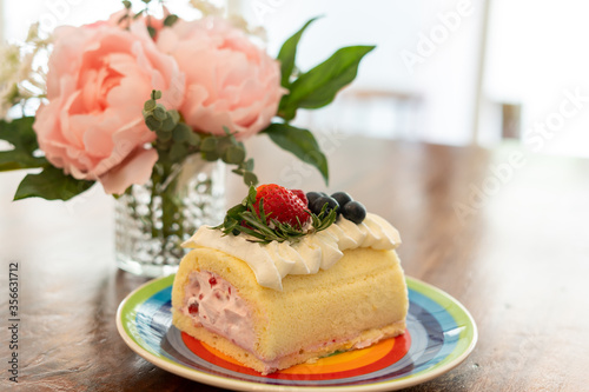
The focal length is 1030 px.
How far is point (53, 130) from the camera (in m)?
0.553
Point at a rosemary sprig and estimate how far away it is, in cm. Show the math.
Position in the image: (275, 227)
Edge pixels: (212, 227), (330, 225)
Span in the image = √((330 - 212)² + (227 - 225)²) = 118 px
Actual span ≈ 5.8 cm
Depth = focal length · actual span / span in the image = 1030 · 5.8 / 118 = 50.6 cm
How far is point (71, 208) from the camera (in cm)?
75.5
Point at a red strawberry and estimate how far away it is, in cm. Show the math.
Position in the image: (282, 205)
Edge pixels: (256, 190), (308, 219)
Span in the image = √((308 - 256)² + (219 - 190)²) = 60 px
Actual span ≈ 2.9 cm
Depth = focal length · actual span / span in the image = 1030 · 2.9 / 60 = 49.8 cm
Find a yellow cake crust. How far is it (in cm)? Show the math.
Position in the image: (304, 306)
Edge pixels: (174, 311), (408, 304)
Span in the image = √((408 - 174)² + (311 - 304)²) = 234 px
Actual span ≈ 11.6 cm
Depth = focal length · actual span / span in the image = 1030 · 11.6 / 234 = 51.1 cm
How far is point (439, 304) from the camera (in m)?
0.564
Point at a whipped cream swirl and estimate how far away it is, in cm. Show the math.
Position in the image: (300, 251)
Edge pixels: (185, 246), (399, 239)
Span in the image = √((399 - 185)² + (246 - 239)²) = 214 px
Actual span ≈ 10.5 cm
Depth = focal length · actual span / span in the image = 1030 · 10.5 / 214 = 50.5 cm
